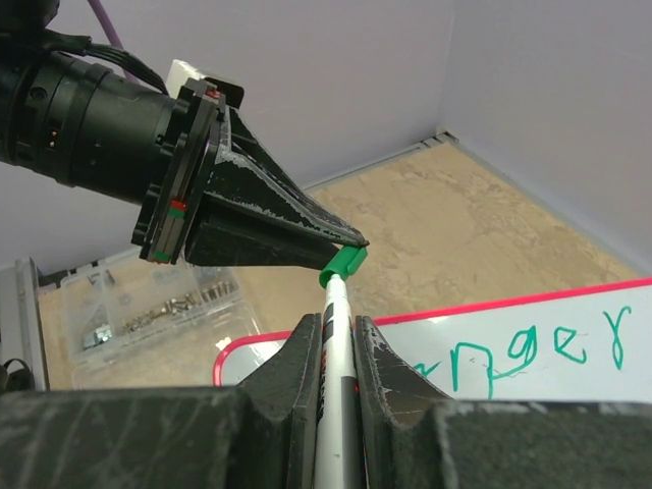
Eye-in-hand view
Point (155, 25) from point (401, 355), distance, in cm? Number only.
48.0
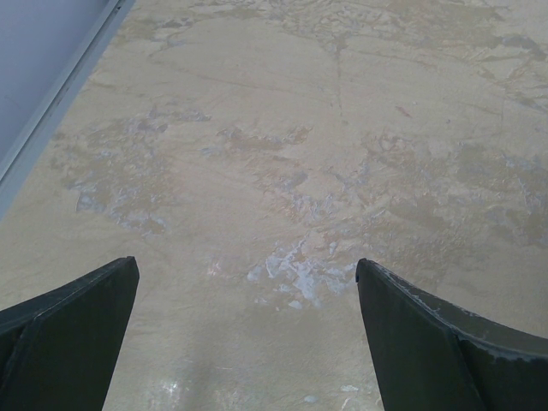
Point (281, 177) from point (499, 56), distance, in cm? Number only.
24.1
